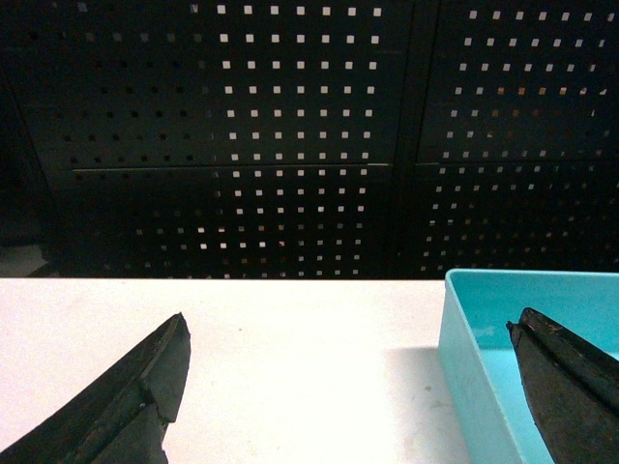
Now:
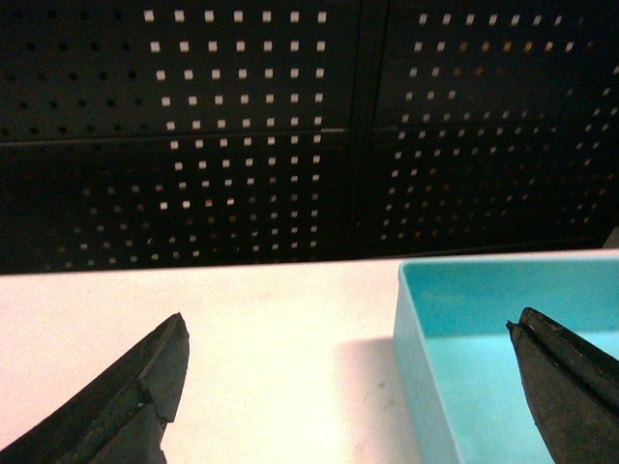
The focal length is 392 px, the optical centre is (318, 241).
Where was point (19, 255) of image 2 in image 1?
[91, 270]
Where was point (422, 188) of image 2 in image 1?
[461, 221]
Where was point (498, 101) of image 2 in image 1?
[535, 141]
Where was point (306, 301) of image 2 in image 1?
[354, 313]
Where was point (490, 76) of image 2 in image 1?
[527, 118]
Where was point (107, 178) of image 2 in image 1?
[175, 203]
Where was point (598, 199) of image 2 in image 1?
out of view
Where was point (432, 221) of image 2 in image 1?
[471, 254]
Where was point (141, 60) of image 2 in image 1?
[215, 101]
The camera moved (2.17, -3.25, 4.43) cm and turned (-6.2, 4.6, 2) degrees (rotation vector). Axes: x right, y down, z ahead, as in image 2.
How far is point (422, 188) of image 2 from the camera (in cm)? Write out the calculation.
In image 1: (461, 221)
Lens distortion: small
Without the rotation = (461, 221) rotated by (6.2, -4.6, -2) degrees = (426, 175)
Shift in y = 175 - 188 = -13 px
Pixels from centre = 175 - 241 = -66 px
Depth = (focal length * move down - pixels from centre * move ahead) / shift = (392 * (-3.25) - (-66) * 4.43) / (-13) = (-1274 - (-292.38)) / (-13) = -981.62 / (-13) = 75.5 cm
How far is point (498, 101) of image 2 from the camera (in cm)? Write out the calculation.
In image 1: (535, 141)
Lens distortion: small
Without the rotation = (535, 141) rotated by (6.2, -4.6, -2) degrees = (498, 92)
Shift in y = 92 - 101 = -9 px, too small to triangulate
Estimated depth: about 66.4 cm
